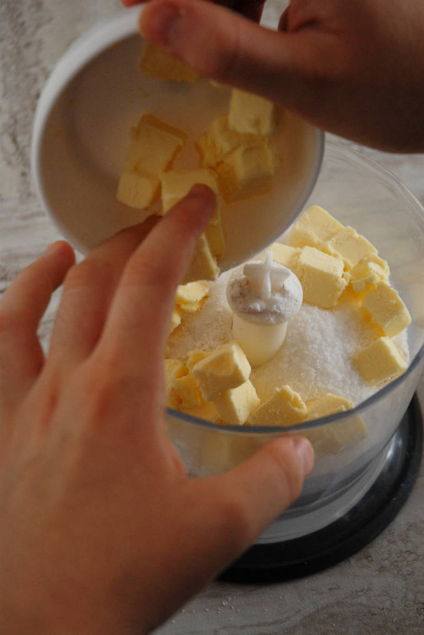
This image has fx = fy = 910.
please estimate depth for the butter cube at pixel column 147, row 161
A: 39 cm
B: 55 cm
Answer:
A: 39 cm
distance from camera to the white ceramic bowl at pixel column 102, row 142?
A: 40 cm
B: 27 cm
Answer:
A: 40 cm
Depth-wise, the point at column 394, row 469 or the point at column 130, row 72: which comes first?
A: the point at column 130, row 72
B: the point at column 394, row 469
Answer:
A: the point at column 130, row 72
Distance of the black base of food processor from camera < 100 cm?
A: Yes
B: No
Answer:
A: Yes
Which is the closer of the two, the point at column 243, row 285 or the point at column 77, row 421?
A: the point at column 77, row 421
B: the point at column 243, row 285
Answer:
A: the point at column 77, row 421
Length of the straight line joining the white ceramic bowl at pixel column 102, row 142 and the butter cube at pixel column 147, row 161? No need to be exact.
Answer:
3 cm.
